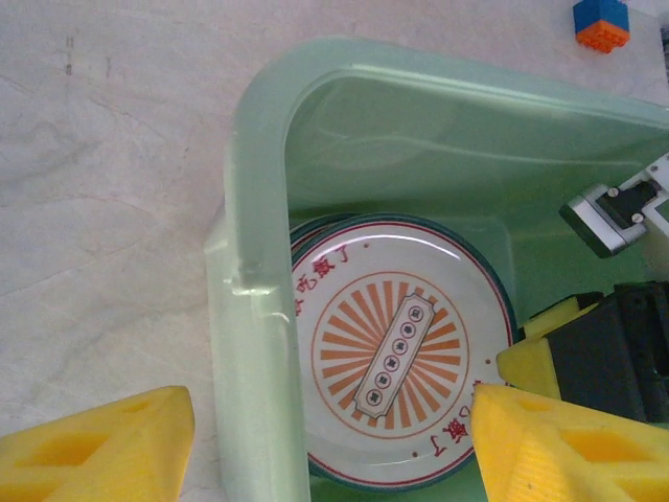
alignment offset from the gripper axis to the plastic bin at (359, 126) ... 1.2 cm right, 4.6 cm up
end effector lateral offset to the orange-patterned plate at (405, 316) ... 5.3 cm right
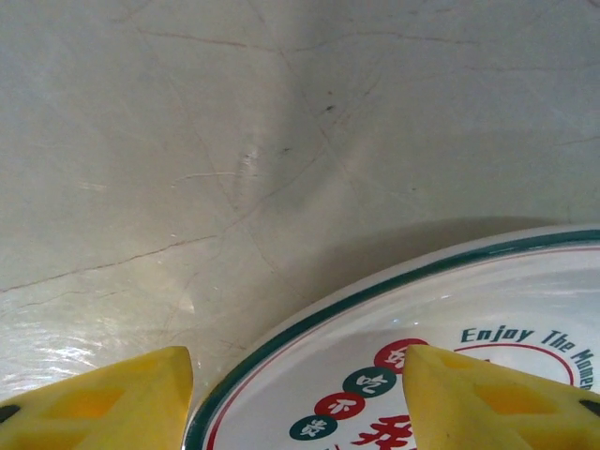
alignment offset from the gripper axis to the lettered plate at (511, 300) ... 5.6 cm right, 1.3 cm up
